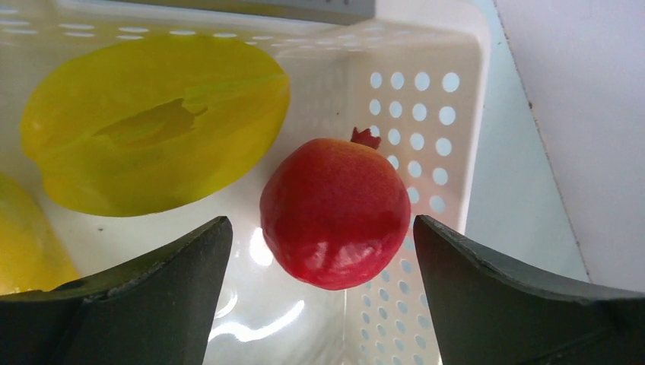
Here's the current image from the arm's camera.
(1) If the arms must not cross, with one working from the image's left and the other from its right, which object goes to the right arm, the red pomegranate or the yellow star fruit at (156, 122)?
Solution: the red pomegranate
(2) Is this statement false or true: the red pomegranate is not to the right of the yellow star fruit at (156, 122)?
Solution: false
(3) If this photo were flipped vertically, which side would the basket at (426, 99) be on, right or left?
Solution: right
